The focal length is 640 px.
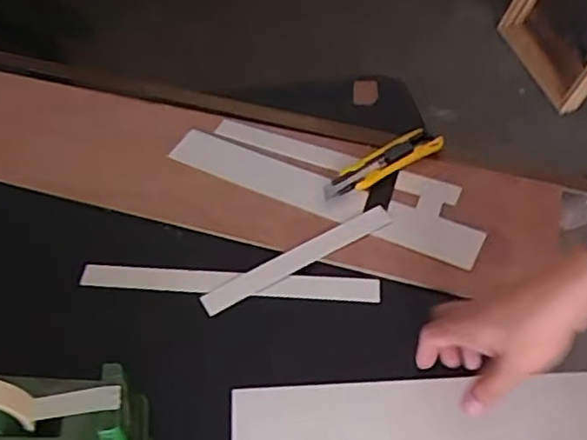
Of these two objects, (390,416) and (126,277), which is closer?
(390,416)

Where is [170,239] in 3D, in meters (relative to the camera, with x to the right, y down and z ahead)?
(-0.132, 0.021, 0.673)

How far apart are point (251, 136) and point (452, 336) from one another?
36.6cm

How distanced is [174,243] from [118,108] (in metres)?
0.231

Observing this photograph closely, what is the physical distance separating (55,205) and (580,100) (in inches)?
64.48

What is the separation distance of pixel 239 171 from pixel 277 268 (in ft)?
0.453

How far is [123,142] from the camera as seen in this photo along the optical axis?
0.747m

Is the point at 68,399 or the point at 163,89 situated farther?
the point at 163,89

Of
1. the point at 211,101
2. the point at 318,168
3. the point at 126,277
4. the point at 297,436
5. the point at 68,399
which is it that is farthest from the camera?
the point at 211,101

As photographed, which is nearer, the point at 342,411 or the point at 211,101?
the point at 342,411

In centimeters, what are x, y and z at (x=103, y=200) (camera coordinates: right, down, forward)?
(-21.1, -2.2, 70.0)

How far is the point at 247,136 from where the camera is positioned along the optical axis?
2.494ft

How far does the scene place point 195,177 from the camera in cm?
71.6

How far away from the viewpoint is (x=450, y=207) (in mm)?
684

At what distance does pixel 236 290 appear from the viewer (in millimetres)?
625

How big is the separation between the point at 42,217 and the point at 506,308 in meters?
0.517

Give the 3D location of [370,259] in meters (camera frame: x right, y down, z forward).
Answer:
(0.076, 0.039, 0.639)

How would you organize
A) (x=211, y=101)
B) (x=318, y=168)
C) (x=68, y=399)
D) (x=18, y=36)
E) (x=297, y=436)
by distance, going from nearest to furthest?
(x=68, y=399) → (x=297, y=436) → (x=318, y=168) → (x=211, y=101) → (x=18, y=36)

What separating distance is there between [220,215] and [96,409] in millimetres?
278

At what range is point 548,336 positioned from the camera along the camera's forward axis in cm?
44.6

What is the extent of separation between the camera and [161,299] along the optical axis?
62.0 cm

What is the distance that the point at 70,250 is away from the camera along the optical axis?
712mm

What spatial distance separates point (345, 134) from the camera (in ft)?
2.497
